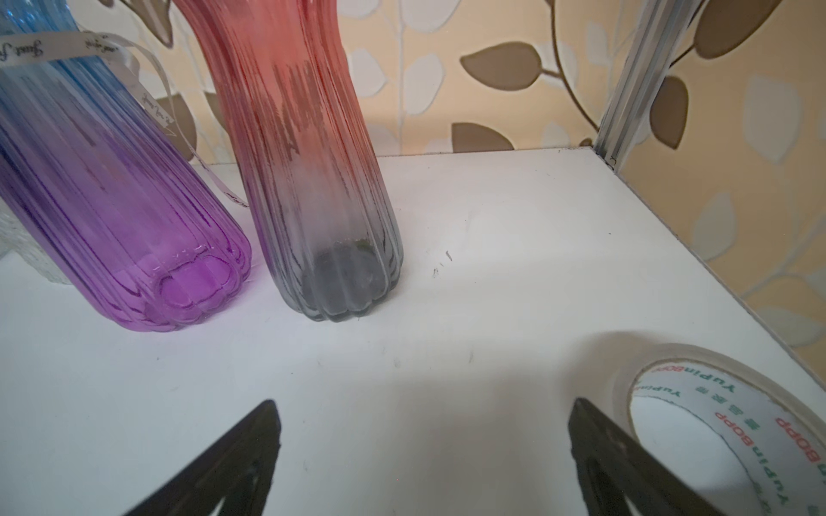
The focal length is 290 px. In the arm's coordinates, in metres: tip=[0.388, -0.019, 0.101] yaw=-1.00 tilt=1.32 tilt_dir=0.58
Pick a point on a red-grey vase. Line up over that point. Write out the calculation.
Red-grey vase: at (313, 179)
Where the gripper would land: (424, 490)
Gap right in the image: about -0.060 m
Gap up in the image: about 0.112 m
Image right, in the arm's axes = (cos(yaw), sin(yaw)) = (cos(-1.00), sin(-1.00)) = (0.540, -0.841)
Image up, in the arm's axes = (-sin(yaw), cos(yaw)) = (0.841, 0.540)
Move = gap right * image right + gap up * image up = -0.060 * (0.540, -0.841) + 0.112 * (0.841, 0.540) = (0.062, 0.111) m
Goal = tip + move = (0.388, -0.019) + (0.062, 0.111) = (0.450, 0.092) m
Distance to move = sqrt(0.062^2 + 0.111^2) = 0.127 m
Lined up before moving (within 0.02 m)? 0.127 >= 0.02, so no
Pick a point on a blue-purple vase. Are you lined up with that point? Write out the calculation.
Blue-purple vase: at (134, 201)
Where the gripper would land: (424, 490)
Gap right in the image: about -0.173 m
Gap up in the image: about 0.111 m
Image right, in the arm's axes = (cos(yaw), sin(yaw)) = (cos(-1.00), sin(-1.00)) = (0.540, -0.841)
Image up, in the arm's axes = (-sin(yaw), cos(yaw)) = (0.841, 0.540)
Move = gap right * image right + gap up * image up = -0.173 * (0.540, -0.841) + 0.111 * (0.841, 0.540) = (0.000, 0.205) m
Goal = tip + move = (0.388, -0.019) + (0.000, 0.205) = (0.388, 0.186) m
Distance to move = sqrt(0.000^2 + 0.205^2) = 0.205 m
Lined up (within 0.02 m)? 0.205 >= 0.02, so no
